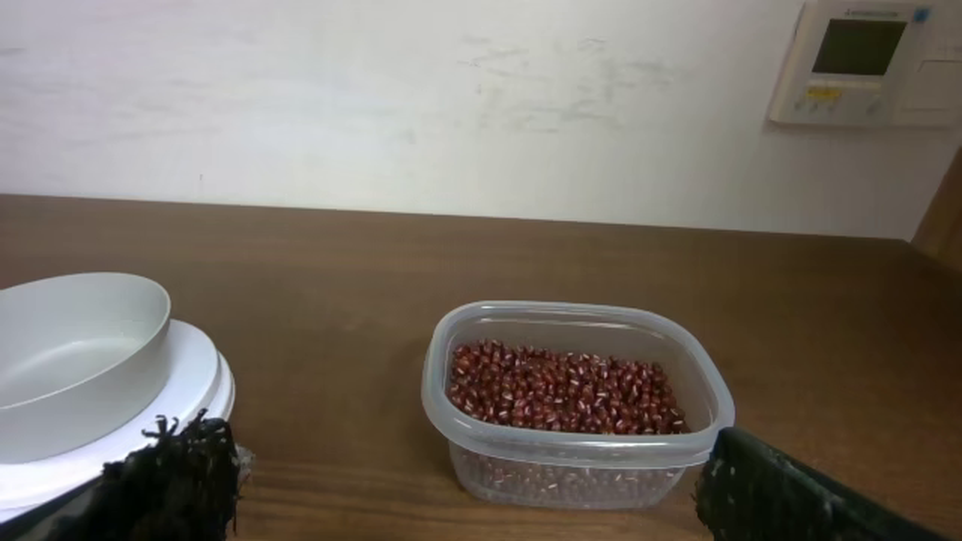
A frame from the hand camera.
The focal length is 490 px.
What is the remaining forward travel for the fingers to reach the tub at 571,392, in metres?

It's 0.157 m.

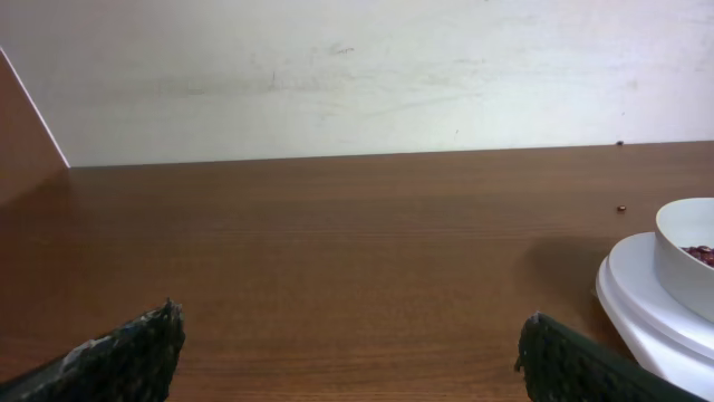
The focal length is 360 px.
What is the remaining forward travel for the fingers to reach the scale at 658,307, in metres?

It's 0.127 m.

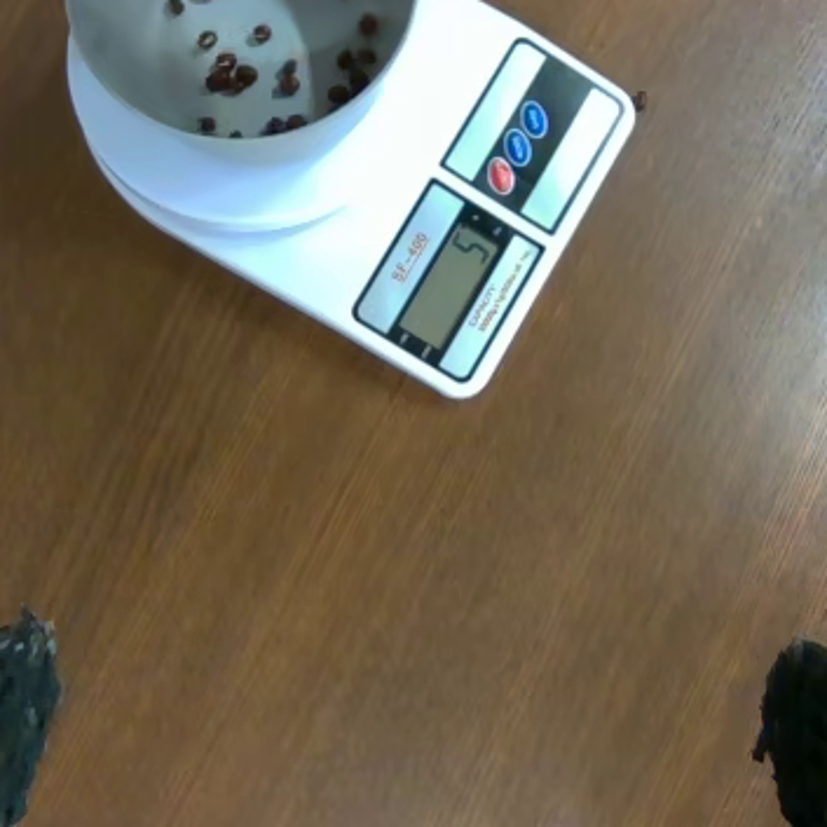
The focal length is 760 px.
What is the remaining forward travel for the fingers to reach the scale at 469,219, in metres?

It's 0.247 m.

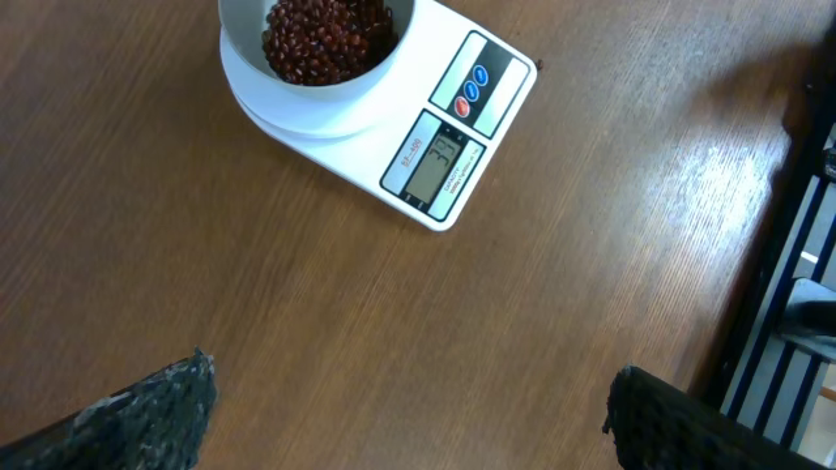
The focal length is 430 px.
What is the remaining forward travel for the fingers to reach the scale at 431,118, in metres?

It's 0.251 m.

